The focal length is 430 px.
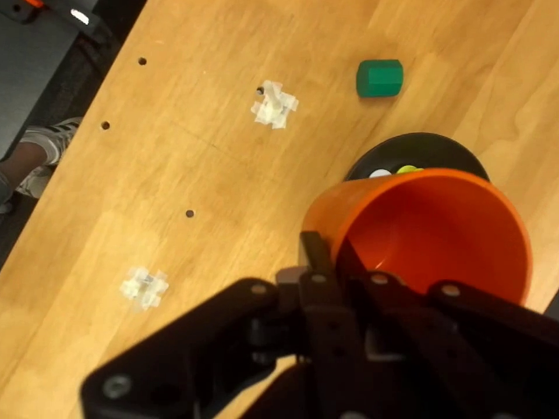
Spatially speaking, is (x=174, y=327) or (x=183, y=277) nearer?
(x=174, y=327)

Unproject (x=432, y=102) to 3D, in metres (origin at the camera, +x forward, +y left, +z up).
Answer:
(0.511, -0.175, 0.123)

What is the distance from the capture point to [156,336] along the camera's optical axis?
9.9cm

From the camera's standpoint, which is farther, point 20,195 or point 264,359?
point 20,195

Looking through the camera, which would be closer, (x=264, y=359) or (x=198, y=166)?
(x=264, y=359)

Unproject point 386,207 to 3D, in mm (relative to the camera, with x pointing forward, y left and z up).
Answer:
(226, -55, 1)

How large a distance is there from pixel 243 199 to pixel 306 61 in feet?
0.555

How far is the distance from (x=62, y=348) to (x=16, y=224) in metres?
0.858

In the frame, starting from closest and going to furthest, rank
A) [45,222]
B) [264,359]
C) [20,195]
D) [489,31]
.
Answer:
[264,359] < [45,222] < [489,31] < [20,195]

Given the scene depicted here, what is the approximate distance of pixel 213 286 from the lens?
495mm

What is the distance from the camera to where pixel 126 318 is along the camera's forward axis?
0.482 metres

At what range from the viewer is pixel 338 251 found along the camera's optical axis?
153mm

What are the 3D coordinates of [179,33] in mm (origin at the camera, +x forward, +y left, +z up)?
(458, 109, 191)

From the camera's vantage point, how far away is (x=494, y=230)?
184 mm

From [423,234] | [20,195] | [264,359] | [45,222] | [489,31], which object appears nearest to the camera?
[264,359]

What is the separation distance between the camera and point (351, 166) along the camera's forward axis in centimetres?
50.4

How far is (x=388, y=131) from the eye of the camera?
50.7cm

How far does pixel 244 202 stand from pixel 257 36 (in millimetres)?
185

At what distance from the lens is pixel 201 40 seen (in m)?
0.462

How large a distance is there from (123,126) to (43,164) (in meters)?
0.711

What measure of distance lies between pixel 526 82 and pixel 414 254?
414 mm

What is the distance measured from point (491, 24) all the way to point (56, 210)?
53.5 centimetres

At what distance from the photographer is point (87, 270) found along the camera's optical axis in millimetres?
467
